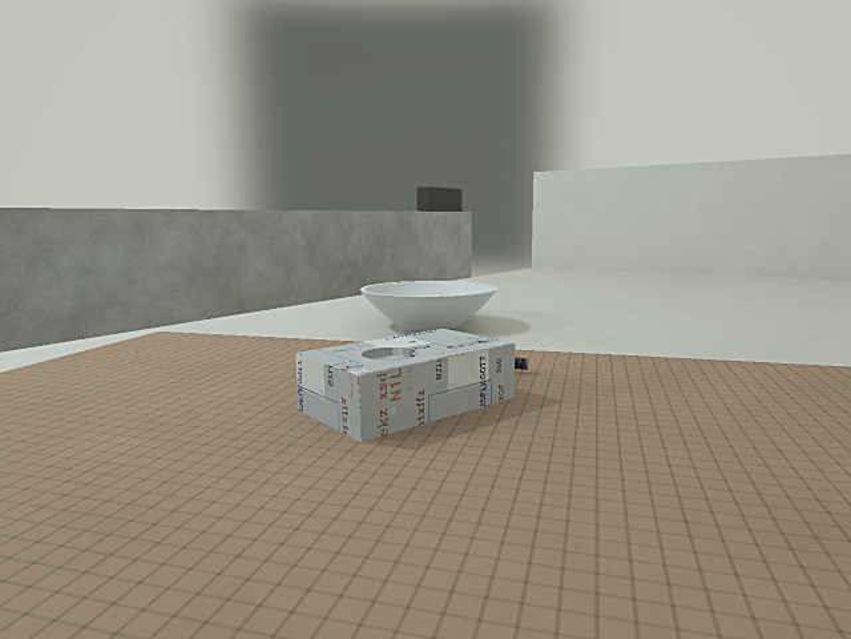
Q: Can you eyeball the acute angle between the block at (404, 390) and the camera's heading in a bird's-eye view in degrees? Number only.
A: 50
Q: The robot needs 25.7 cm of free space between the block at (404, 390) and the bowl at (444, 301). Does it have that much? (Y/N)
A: N.
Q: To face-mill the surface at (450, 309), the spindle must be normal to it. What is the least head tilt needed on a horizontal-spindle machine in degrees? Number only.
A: 44
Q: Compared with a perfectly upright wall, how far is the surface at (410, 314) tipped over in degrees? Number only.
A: 47
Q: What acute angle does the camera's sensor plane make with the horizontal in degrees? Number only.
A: 80
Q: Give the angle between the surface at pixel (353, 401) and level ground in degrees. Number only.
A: 90
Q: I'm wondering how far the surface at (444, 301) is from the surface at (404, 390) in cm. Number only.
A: 22.6
